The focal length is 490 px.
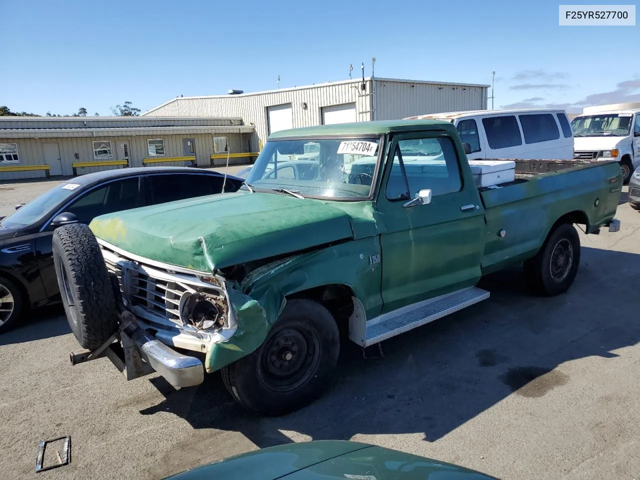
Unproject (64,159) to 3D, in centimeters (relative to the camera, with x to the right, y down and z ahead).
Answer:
(-1511, -474, 2906)

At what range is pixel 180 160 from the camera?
31.7 meters

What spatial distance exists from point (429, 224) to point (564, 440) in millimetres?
1873

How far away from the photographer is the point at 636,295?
586 cm

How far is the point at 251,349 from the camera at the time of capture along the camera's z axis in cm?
302

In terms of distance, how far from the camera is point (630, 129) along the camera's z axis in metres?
14.0

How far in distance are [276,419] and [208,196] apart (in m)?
2.21

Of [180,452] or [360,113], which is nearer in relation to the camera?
[180,452]

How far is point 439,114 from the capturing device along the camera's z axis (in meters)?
10.3

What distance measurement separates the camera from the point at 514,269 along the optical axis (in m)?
7.05

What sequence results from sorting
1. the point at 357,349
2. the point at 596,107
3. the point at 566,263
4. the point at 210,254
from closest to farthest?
the point at 210,254
the point at 357,349
the point at 566,263
the point at 596,107

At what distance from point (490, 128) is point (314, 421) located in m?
7.72

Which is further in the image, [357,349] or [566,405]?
[357,349]

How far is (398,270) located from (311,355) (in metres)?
1.00

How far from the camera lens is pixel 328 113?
90.1 feet

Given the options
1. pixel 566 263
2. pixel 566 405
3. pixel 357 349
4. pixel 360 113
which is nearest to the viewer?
pixel 566 405

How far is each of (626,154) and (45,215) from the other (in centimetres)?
1444

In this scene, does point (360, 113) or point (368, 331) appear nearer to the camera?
point (368, 331)

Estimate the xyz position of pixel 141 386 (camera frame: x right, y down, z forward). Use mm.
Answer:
(-1503, 1233, 4148)

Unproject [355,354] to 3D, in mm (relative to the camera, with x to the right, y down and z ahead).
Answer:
(332, 1060, 4562)

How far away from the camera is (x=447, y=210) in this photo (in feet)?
14.4

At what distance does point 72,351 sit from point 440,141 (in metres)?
4.08

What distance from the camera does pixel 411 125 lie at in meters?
4.34
